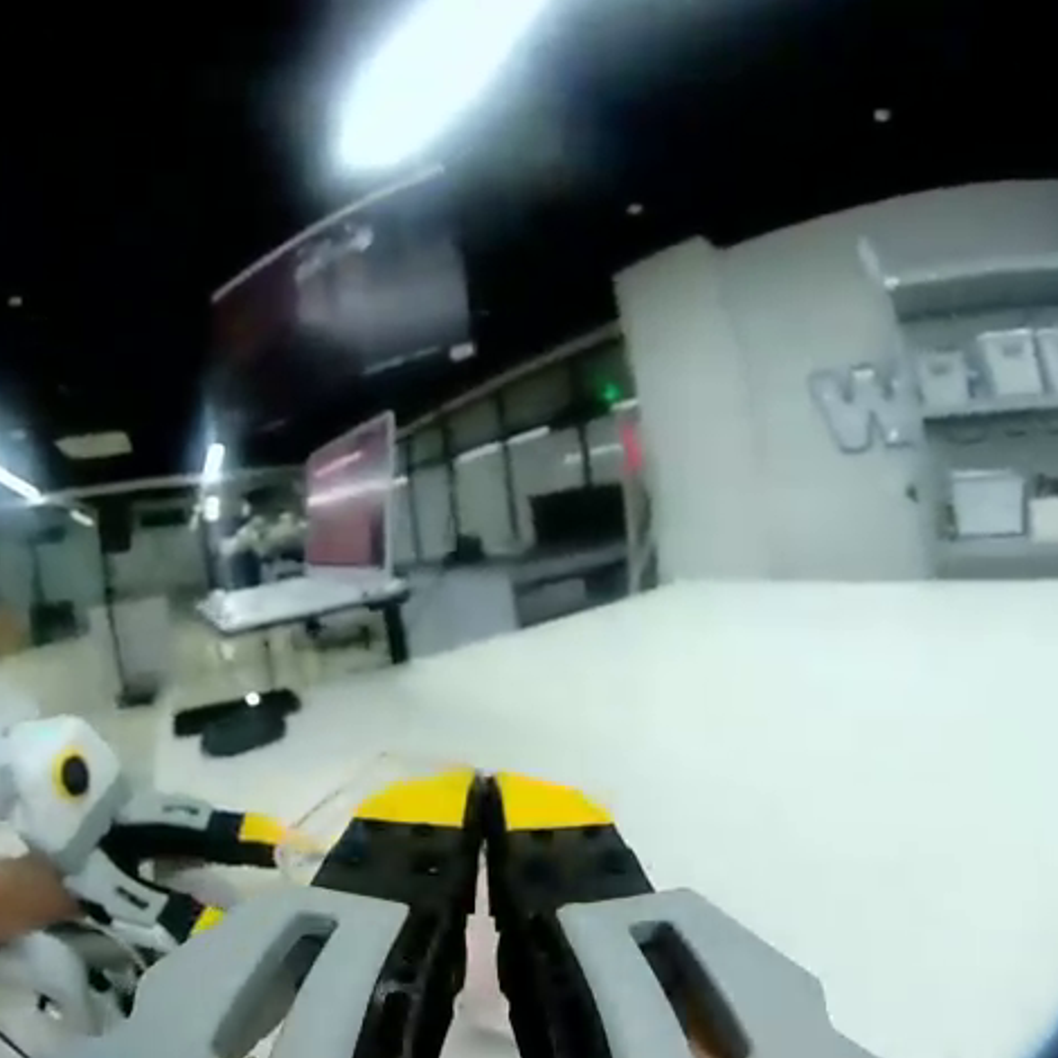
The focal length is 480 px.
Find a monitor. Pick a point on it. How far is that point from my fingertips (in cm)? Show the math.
Where the fingertips would meet: pixel (511, 746), depth: about 12.8 cm
Monitor: pixel (352, 471), depth: about 74.6 cm
Forward = object depth - fingertip depth = 74.6 - 12.8 = 61.8 cm
Right of the fingertips: about -20.4 cm
Down from the fingertips: about -18.6 cm
Total distance = sqrt(forward^2 + right^2 + down^2) = sqrt(61.8^2 + (-20.4)^2 + (-18.6)^2) = 67.7 cm
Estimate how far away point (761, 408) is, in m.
2.301
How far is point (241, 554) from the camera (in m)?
4.127
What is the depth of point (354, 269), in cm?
63.8
